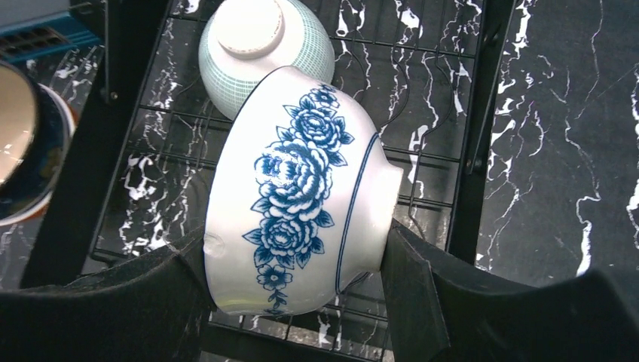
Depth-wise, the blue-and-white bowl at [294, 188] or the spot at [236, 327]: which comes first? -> Should be the blue-and-white bowl at [294, 188].
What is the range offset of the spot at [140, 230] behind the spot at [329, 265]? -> The spot at [140, 230] is farther by 6.9 in.
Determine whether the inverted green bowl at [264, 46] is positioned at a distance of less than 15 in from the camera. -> Yes.
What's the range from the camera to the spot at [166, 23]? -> It's roughly 12.7 in from the lens.
